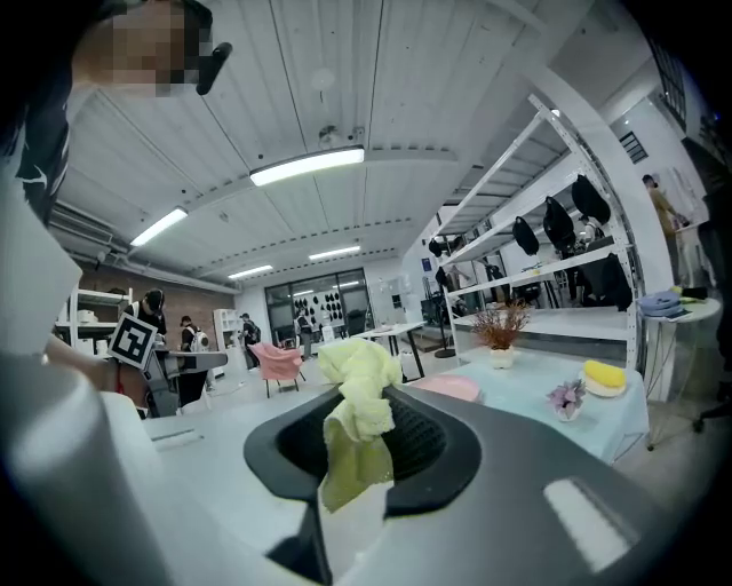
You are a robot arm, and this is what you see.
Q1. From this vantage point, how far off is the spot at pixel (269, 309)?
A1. approximately 467 cm

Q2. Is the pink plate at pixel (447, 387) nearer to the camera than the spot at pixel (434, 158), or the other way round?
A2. the pink plate at pixel (447, 387)

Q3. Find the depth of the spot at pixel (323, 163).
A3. approximately 147 cm

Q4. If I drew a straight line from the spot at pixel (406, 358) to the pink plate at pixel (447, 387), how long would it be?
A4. approximately 270 cm

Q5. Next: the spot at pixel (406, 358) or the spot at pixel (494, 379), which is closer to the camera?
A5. the spot at pixel (494, 379)

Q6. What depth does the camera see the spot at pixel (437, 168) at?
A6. approximately 218 cm

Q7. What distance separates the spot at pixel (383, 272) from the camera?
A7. approximately 495 cm

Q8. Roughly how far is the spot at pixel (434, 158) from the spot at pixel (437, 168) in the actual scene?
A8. approximately 46 cm

